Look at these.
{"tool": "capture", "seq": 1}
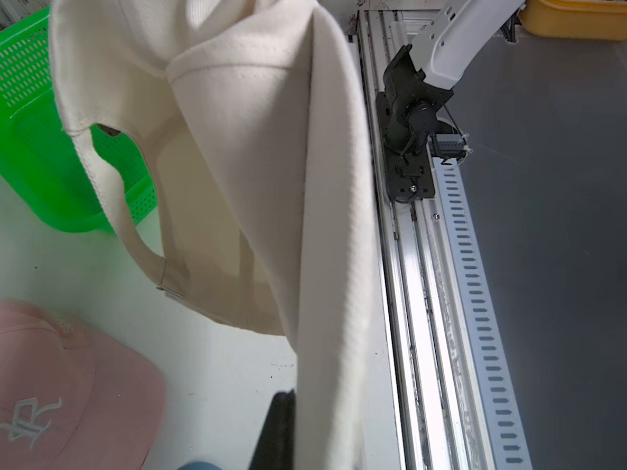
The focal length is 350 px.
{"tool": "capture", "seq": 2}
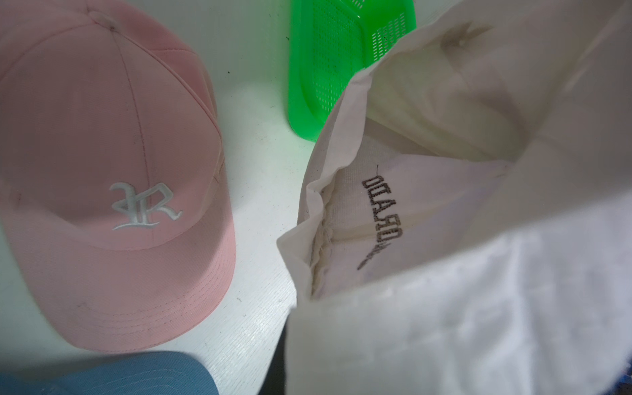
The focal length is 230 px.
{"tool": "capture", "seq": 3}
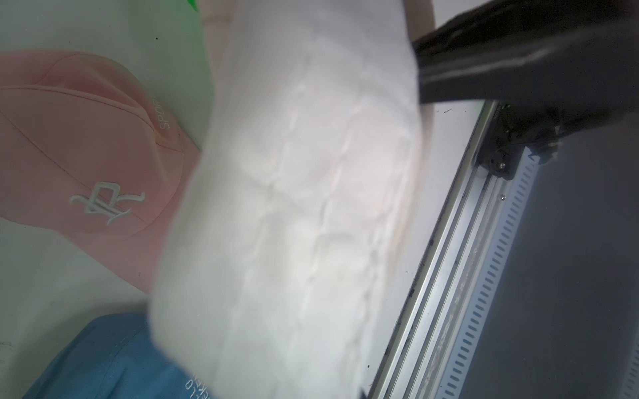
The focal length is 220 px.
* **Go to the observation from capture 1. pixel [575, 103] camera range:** 63.5 centimeters
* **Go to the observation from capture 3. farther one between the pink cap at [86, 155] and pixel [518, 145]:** pixel [518, 145]
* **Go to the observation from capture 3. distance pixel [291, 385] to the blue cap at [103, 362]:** 25.1 centimeters
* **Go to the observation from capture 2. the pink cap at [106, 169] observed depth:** 13.7 centimeters
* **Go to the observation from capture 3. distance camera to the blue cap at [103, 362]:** 19.7 centimeters
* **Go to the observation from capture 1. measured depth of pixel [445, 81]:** 42.1 centimeters
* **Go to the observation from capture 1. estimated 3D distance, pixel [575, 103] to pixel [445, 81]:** 38.2 centimeters
